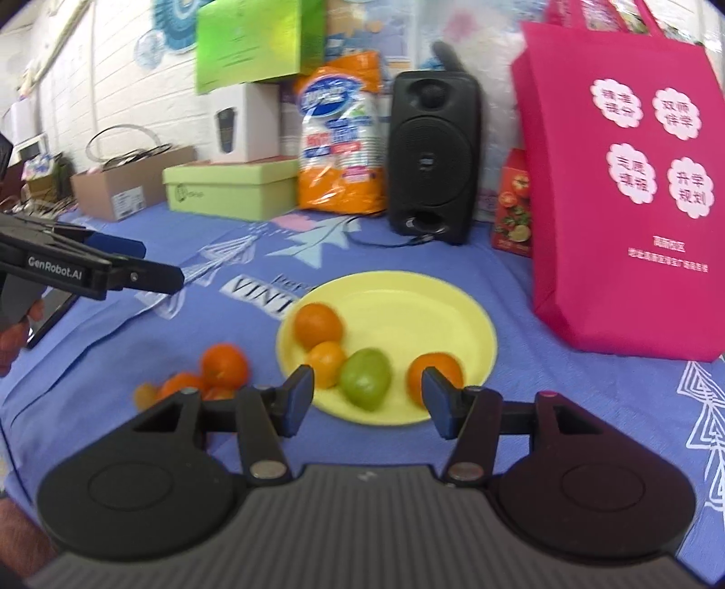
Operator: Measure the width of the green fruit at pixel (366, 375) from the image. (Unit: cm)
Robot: Something like 4 centimetres.
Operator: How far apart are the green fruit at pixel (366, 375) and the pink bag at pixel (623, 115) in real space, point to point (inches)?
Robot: Approximately 16 inches.
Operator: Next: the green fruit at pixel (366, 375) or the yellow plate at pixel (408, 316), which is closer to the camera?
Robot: The green fruit is in front.
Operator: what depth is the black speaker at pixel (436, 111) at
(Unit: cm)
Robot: 37 centimetres from the camera.
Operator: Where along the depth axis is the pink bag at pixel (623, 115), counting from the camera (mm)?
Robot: It's 265 millimetres away.
